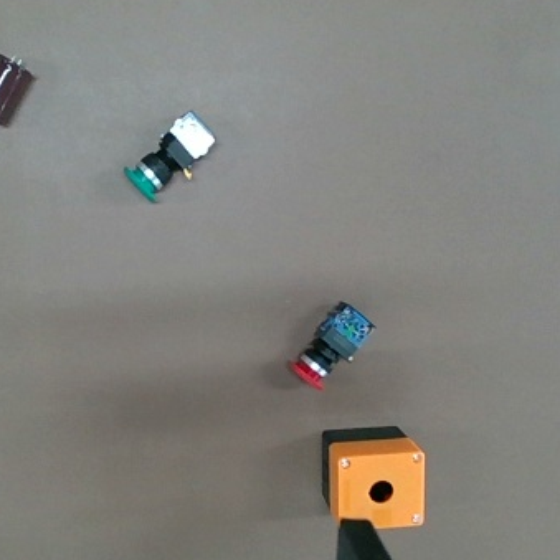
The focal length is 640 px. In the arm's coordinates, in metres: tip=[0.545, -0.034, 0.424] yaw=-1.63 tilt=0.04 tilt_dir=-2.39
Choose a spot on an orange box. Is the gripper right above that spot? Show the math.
Orange box: at (370, 465)
Spot straight below the gripper: (166, 296)
Error right in the image ≈ 0.176 m
Error up in the image ≈ -0.145 m
Image right, in the arm's axes = (cos(yaw), sin(yaw)) = (cos(-1.63), sin(-1.63)) = (-0.059, -0.998)
Image up, in the arm's axes = (-sin(yaw), cos(yaw)) = (0.998, -0.059)
Move = error right · image right + error up · image up = 0.176 · (-0.059, -0.998) + (-0.145) · (0.998, -0.059) = (-0.155, -0.167) m
Target = tip + move = (0.545, -0.034) + (-0.155, -0.167) = (0.390, -0.201) m
Length of the move = √((-0.155)² + (-0.167)²) = 0.228 m
Lined up (within 0.02 m)? 0.228 ≥ 0.02, so no
